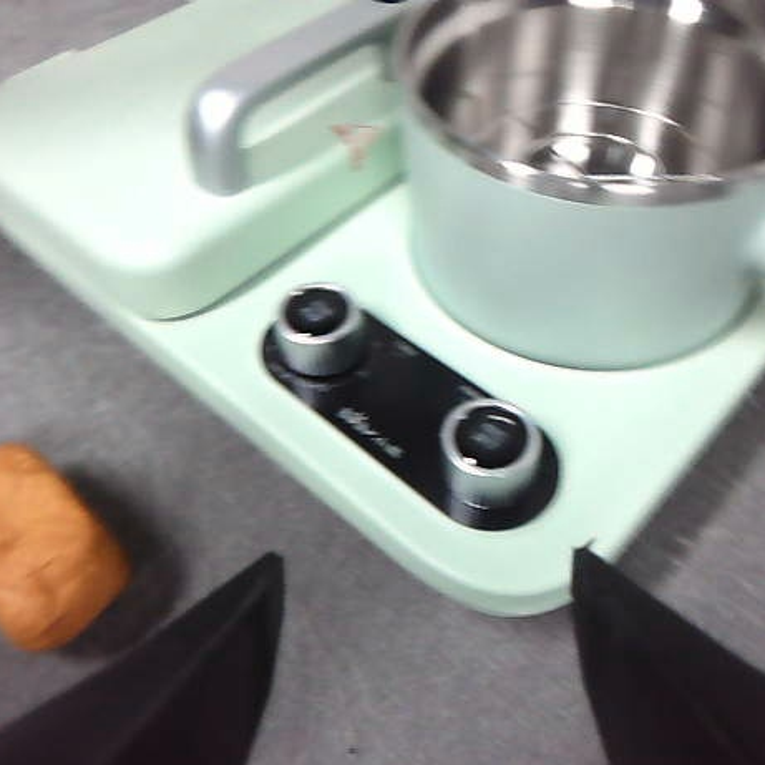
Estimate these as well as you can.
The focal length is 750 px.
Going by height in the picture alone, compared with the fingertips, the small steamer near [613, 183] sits higher.
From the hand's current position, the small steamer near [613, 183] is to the right.
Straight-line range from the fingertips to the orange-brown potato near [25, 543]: 19.6 cm.
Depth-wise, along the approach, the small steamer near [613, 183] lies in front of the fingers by 13.1 cm.
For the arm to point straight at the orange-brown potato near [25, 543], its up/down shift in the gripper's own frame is 6.9 cm down.
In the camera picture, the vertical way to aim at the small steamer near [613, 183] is up.
